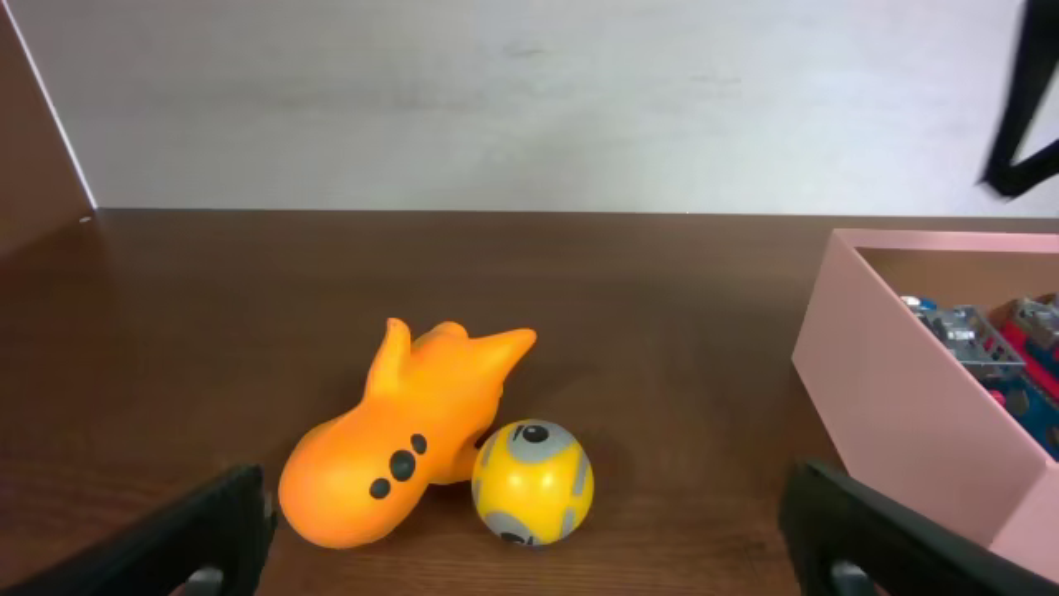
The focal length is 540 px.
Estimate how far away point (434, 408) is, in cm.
27.7
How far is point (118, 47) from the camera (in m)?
0.549
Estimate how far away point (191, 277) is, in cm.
49.3
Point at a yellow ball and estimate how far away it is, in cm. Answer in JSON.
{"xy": [531, 480], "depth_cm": 23.5}
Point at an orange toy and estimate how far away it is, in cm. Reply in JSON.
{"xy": [394, 447], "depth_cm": 24.9}
